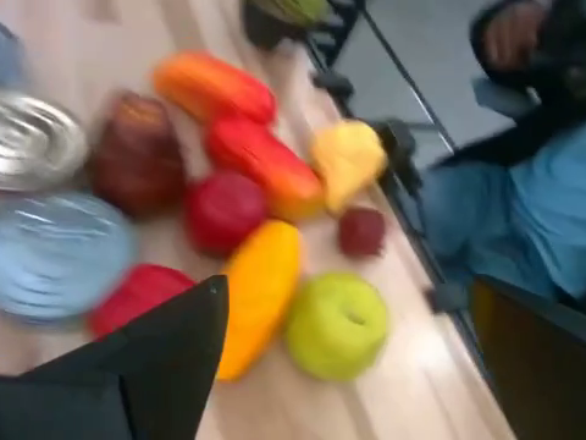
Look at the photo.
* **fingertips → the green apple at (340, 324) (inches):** 6.0
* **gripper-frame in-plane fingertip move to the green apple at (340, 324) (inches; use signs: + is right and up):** [0.1, -3.6]
